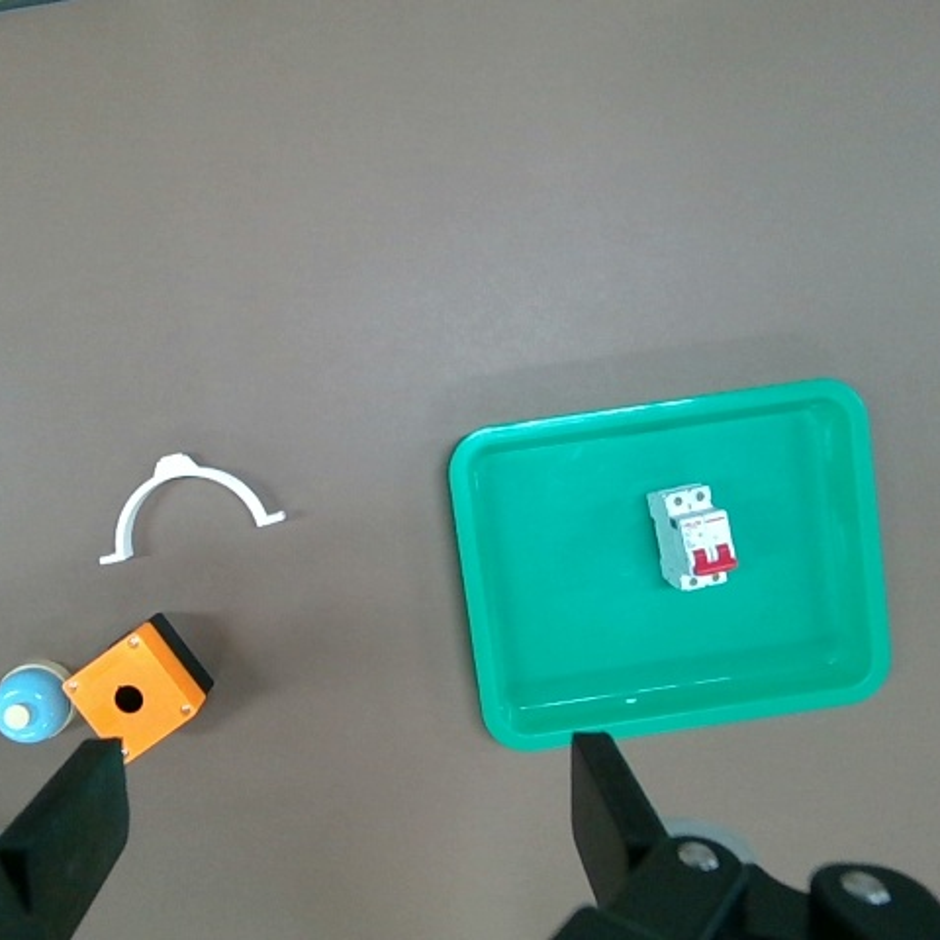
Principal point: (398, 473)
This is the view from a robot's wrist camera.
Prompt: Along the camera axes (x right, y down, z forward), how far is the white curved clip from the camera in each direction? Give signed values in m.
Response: -0.174, -0.006, 0.602

